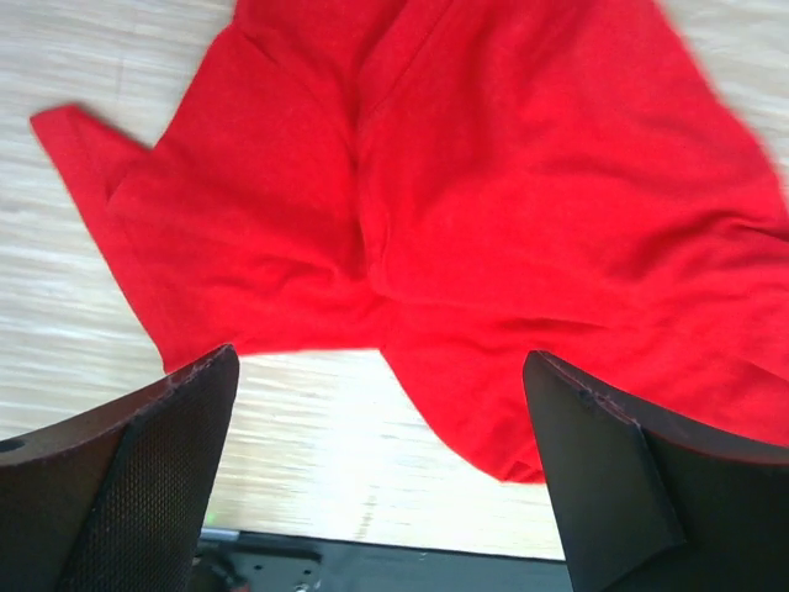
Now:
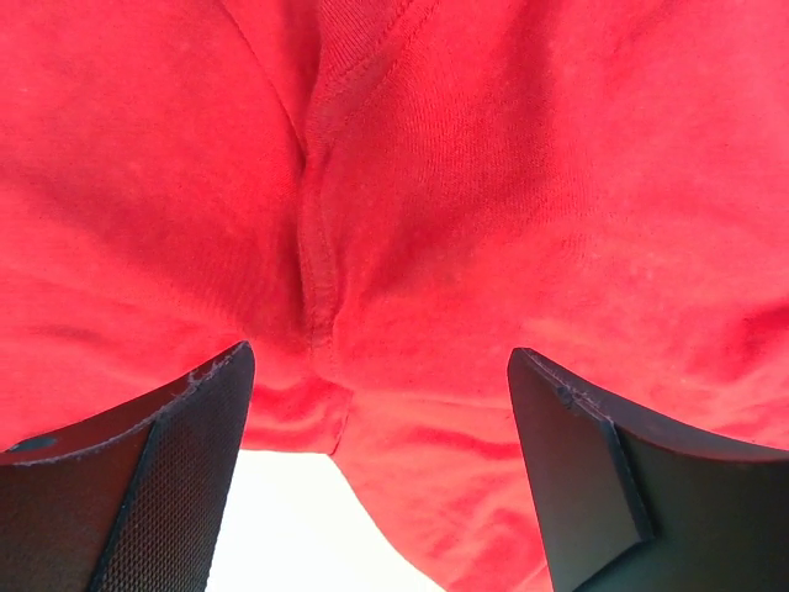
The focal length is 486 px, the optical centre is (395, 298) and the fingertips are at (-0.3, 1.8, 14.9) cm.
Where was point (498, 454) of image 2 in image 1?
[496, 352]
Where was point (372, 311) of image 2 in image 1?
[404, 248]
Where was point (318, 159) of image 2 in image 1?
[364, 161]
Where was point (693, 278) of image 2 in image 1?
[601, 215]
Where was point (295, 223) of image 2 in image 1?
[353, 200]
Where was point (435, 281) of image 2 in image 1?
[437, 226]
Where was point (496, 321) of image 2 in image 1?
[480, 250]
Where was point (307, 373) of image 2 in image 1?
[367, 290]
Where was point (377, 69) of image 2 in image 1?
[392, 104]
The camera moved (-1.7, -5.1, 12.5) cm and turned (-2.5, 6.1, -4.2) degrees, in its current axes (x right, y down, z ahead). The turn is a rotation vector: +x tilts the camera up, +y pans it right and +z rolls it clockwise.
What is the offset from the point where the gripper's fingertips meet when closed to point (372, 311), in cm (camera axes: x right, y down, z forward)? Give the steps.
In image 1: (404, 248)
Lens distortion: small
Corrected for the turn = (404, 248) rotated by (2.5, -6.1, 4.2) degrees = (357, 225)
Shift in y = 225 - 311 = -86 px
Pixels from centre = 225 - 298 = -73 px
Depth = (focal length × move down - pixels from centre × move ahead) / shift = (486 × (-5.1) - (-73) × 12.5) / (-86) = (-2478.6 - (-912.5)) / (-86) = -1566.1 / (-86) = 18.2 cm
Right of the camera = (x - centre x) × depth / focal length = (372 - 395) × 18.2 / 486 = -0.9 cm
Down from the camera = (y - centre y) × depth / focal length = (311 - 298) × 18.2 / 486 = 0.5 cm
Offset = (right, down, depth) - fingertips = (-0.9, 0.5, 18.2) - (-0.3, 1.8, 14.9) = (-0.6, -1.3, 3.3) cm
Between the fingers? no
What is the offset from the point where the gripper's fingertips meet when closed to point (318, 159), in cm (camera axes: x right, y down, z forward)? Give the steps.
In image 1: (364, 161)
Lens distortion: small
Corrected for the turn = (364, 161) rotated by (2.5, -6.1, 4.2) degrees = (322, 132)
Shift in y = 132 - 159 = -27 px
Pixels from centre = 132 - 298 = -166 px
Depth = (focal length × move down - pixels from centre × move ahead) / shift = (486 × (-5.1) - (-166) × 12.5) / (-27) = (-2478.6 - (-2075)) / (-27) = -403.6 / (-27) = 14.9 cm
Right of the camera = (x - centre x) × depth / focal length = (318 - 395) × 14.9 / 486 = -2.4 cm
Down from the camera = (y - centre y) × depth / focal length = (159 - 298) × 14.9 / 486 = -4.3 cm
Offset = (right, down, depth) - fingertips = (-2.4, -4.3, 14.9) - (-0.3, 1.8, 14.9) = (-2.1, -6.1, 0.0) cm
Between the fingers? no
